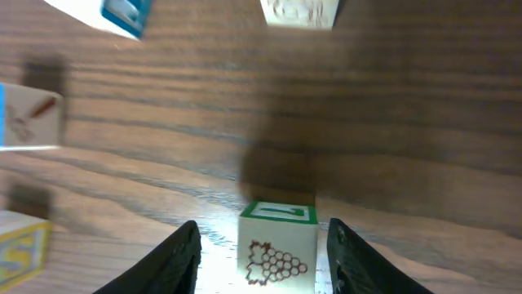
Question: Compute the distance between the fingertips and the white block located at (296, 13).
Options: 5.2 centimetres | 9.2 centimetres | 3.0 centimetres | 16.2 centimetres
Answer: 9.2 centimetres

